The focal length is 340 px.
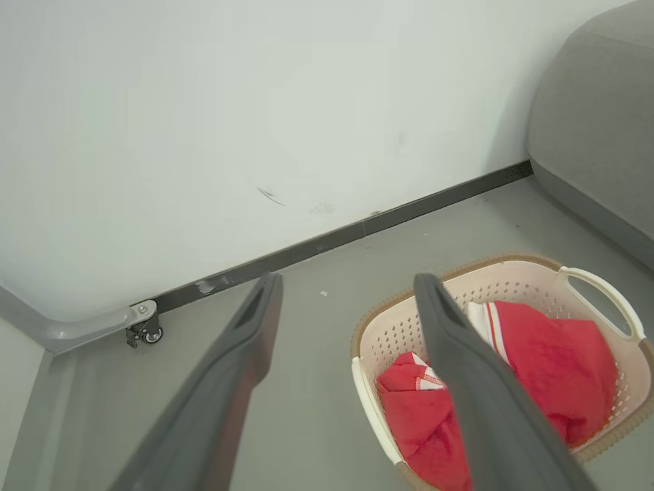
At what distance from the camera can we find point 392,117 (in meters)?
0.574

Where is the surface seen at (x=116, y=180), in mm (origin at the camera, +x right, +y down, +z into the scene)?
(-322, -100, 533)

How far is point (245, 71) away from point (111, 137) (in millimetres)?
213

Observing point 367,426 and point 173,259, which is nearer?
point 367,426

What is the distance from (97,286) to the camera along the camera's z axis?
0.651 metres

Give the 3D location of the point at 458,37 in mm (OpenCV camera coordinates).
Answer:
(210, -331, 504)

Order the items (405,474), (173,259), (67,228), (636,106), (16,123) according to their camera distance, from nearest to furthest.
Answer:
1. (405,474)
2. (636,106)
3. (16,123)
4. (67,228)
5. (173,259)

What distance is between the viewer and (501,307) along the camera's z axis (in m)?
0.432

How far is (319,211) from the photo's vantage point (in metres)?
0.674

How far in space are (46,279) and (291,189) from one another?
45.6cm

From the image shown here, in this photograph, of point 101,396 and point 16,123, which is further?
point 101,396

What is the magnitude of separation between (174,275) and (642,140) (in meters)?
0.798

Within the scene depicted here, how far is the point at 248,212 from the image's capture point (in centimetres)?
63.5

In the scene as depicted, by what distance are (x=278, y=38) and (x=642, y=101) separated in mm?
487

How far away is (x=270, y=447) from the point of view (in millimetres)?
489

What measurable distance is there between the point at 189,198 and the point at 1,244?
294 mm

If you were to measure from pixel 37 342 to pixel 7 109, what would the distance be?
392mm

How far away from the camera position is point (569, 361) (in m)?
0.342

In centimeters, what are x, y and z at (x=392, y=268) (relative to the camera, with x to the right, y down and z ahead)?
(13.3, 4.6, 66.2)

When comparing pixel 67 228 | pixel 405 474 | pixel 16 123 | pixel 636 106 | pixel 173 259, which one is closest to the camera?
pixel 405 474

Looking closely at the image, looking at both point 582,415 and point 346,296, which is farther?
point 346,296

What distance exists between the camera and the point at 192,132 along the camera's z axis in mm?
515

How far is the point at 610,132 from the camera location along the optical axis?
1.422 feet
